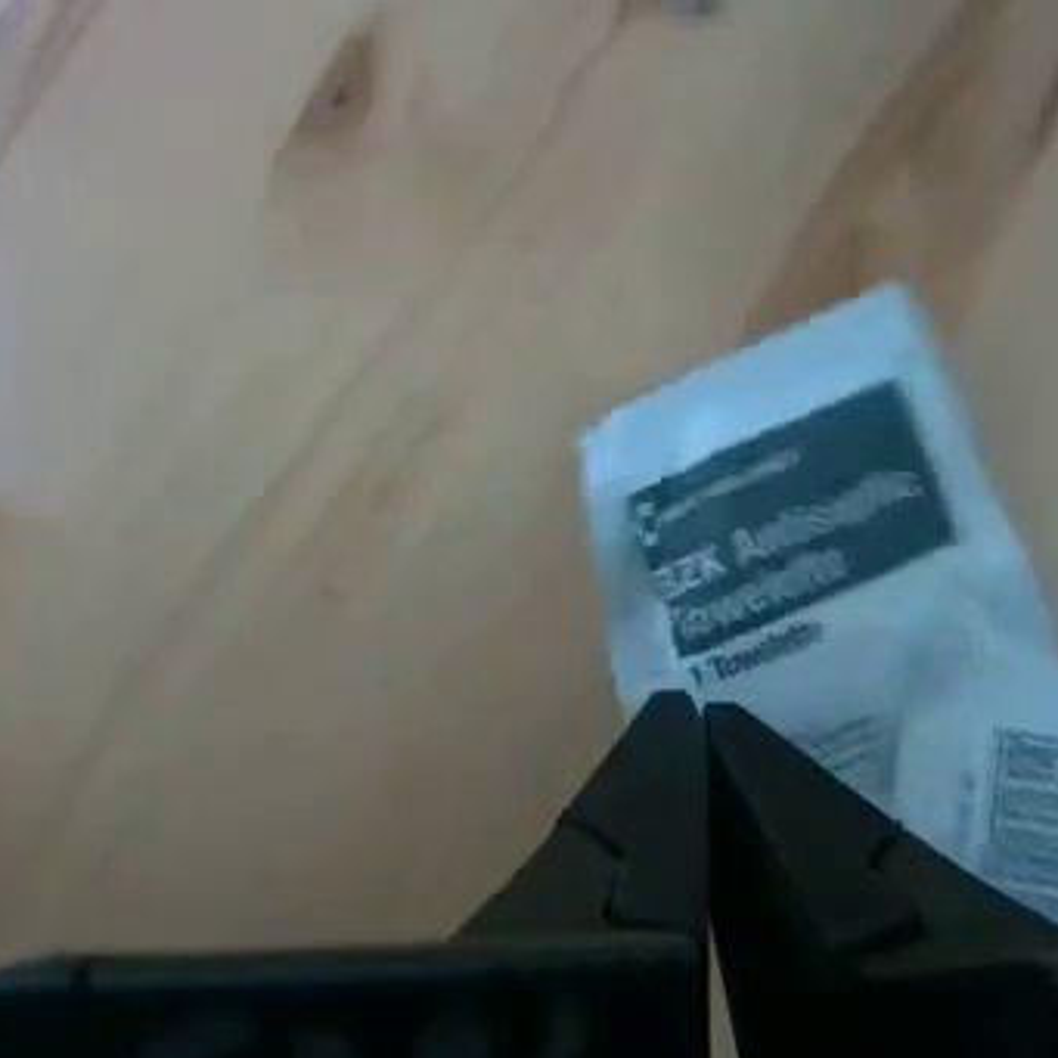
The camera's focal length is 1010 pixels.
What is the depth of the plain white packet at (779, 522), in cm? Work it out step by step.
True size ≈ 5.3 cm
Endpoints: (712, 364), (892, 789)
Size in the image = √((892 − 712)² + (789 − 364)²) = 462 px
Distance from the camera = focal length × true size ÷ size in the image = 1010 × 5.3 ÷ 462 = 11.6 cm
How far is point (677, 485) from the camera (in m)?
0.115
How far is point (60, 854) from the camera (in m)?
0.115
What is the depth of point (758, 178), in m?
0.126
